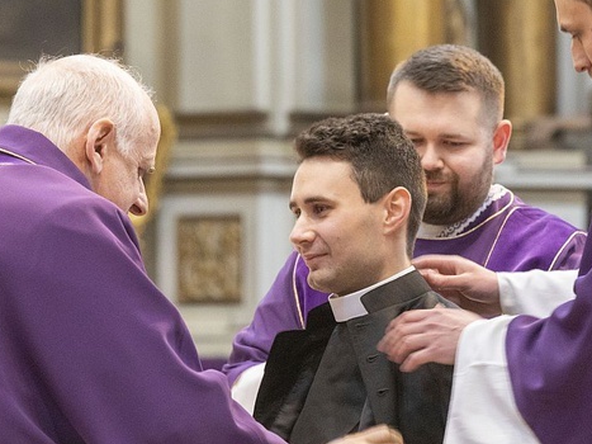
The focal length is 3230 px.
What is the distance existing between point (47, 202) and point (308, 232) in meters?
0.93

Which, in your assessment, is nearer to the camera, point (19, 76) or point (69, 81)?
point (69, 81)

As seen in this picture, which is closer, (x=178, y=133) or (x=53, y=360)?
(x=53, y=360)

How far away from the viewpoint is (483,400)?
5820 millimetres

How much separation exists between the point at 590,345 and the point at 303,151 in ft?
4.43

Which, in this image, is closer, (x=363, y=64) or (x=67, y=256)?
(x=67, y=256)

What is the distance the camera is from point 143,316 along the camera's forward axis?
571 cm

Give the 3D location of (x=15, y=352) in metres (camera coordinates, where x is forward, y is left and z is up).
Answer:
(5.62, 0.49, -0.23)

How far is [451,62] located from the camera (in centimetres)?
762

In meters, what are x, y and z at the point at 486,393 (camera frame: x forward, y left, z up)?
(5.82, -0.34, -0.31)

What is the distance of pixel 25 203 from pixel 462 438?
89 cm

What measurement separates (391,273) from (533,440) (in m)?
0.97

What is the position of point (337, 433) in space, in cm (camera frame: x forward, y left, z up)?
(639, -8, -42)

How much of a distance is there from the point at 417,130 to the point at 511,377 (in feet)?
5.99

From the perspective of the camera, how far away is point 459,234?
25.3 feet

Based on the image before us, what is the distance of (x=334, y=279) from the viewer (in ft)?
21.4

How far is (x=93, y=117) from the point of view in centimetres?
615

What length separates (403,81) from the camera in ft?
25.2

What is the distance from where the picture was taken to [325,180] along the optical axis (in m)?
6.58

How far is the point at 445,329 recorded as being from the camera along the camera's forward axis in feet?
19.8

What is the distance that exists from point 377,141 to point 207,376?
42.2 inches
